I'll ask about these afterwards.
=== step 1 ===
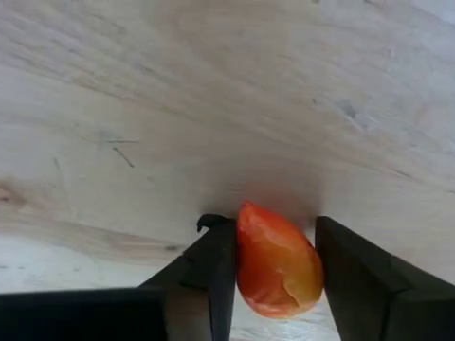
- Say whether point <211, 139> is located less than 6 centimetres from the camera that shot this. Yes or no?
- no
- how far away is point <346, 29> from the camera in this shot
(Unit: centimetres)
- As far as I can tell, point <346, 29> is 7.8 centimetres from the camera.
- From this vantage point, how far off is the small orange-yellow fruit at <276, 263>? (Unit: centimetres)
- The camera sees the small orange-yellow fruit at <276, 263> at a depth of 8.9 centimetres.
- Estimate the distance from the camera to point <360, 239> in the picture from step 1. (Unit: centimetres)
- The depth of point <360, 239> in the picture from step 1 is 8.2 centimetres.
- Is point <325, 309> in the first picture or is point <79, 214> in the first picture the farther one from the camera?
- As for point <325, 309> in the first picture and point <79, 214> in the first picture, the farther away is point <325, 309> in the first picture.
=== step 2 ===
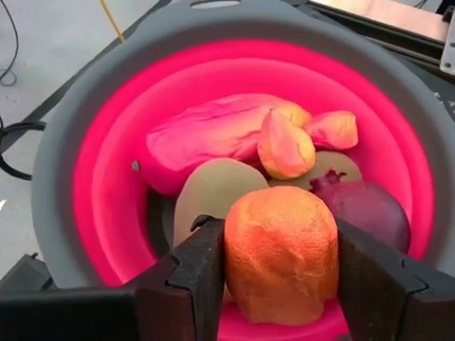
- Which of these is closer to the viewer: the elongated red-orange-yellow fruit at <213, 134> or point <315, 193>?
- From the camera's viewpoint, the closer of the elongated red-orange-yellow fruit at <213, 134> and point <315, 193> is point <315, 193>.
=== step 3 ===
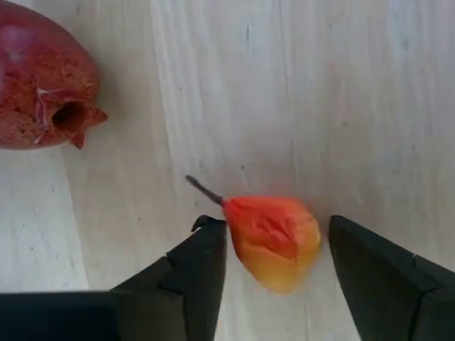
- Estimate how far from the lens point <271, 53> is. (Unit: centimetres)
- In this image, the depth of point <271, 53> is roughly 10.3 centimetres.
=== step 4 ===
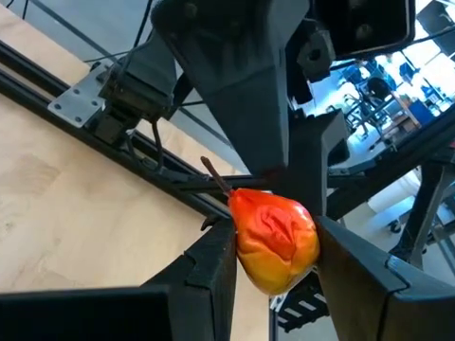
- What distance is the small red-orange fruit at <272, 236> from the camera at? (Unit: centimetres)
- The range from the camera to the small red-orange fruit at <272, 236> is 9.0 centimetres.
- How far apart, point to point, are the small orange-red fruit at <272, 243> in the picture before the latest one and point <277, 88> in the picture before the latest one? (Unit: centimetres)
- The actual distance between the small orange-red fruit at <272, 243> in the picture before the latest one and point <277, 88> in the picture before the latest one is close to 5.2 centimetres.
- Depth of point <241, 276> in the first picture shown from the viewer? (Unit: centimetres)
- Point <241, 276> in the first picture shown has a depth from the camera of 9.5 centimetres.
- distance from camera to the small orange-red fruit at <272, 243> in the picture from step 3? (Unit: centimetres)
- Relative to the camera, the small orange-red fruit at <272, 243> in the picture from step 3 sits at a depth of 9.2 centimetres.
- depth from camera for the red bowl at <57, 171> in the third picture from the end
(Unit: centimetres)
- Relative to the camera, the red bowl at <57, 171> in the third picture from the end sits at a depth of 14.2 centimetres.
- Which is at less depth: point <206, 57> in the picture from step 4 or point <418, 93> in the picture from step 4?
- Comparing point <206, 57> in the picture from step 4 and point <418, 93> in the picture from step 4, the smaller distance from the camera belongs to point <206, 57> in the picture from step 4.
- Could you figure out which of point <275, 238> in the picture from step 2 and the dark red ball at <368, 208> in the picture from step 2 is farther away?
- As for point <275, 238> in the picture from step 2 and the dark red ball at <368, 208> in the picture from step 2, the farther away is the dark red ball at <368, 208> in the picture from step 2.
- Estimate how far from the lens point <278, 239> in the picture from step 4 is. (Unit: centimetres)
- The estimated depth of point <278, 239> in the picture from step 4 from the camera is 9.0 centimetres.
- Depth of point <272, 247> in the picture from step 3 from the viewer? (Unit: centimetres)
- Point <272, 247> in the picture from step 3 has a depth from the camera of 9.2 centimetres.
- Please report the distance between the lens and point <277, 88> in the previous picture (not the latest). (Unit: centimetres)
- Along the camera's viewing axis, point <277, 88> in the previous picture (not the latest) is 10.4 centimetres out.
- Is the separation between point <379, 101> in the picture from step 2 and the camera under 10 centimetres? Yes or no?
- no
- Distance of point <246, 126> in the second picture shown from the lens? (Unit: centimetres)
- Point <246, 126> in the second picture shown has a depth from the camera of 17.3 centimetres.
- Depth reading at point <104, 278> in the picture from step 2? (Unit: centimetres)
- Along the camera's viewing axis, point <104, 278> in the picture from step 2 is 12.9 centimetres out.
